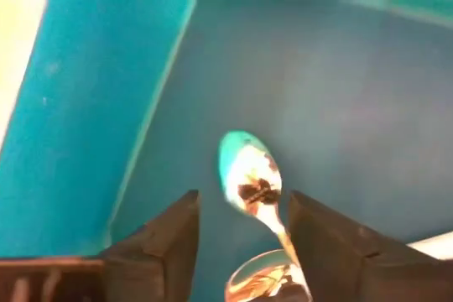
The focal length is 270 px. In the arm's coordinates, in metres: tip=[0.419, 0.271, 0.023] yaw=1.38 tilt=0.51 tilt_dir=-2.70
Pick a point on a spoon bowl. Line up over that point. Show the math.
Spoon bowl: at (250, 173)
Going straight down, the gripper lands at: (249, 198)
Gap right in the image ≈ 0.001 m
Gap up in the image ≈ 0.011 m
Image right, in the arm's axes = (cos(yaw), sin(yaw)) = (cos(1.38), sin(1.38)) = (0.190, 0.982)
Image up, in the arm's axes = (-sin(yaw), cos(yaw)) = (-0.982, 0.190)
Move = gap right · image right + gap up · image up = 0.001 · (0.190, 0.982) + 0.011 · (-0.982, 0.190) = (-0.011, 0.003) m
New position = tip + move = (0.419, 0.271) + (-0.011, 0.003) = (0.408, 0.274) m
Distance to move = √((-0.011)² + 0.003²) = 0.011 m
Already lined up (within 0.02 m)? 0.011 < 0.02, so yes
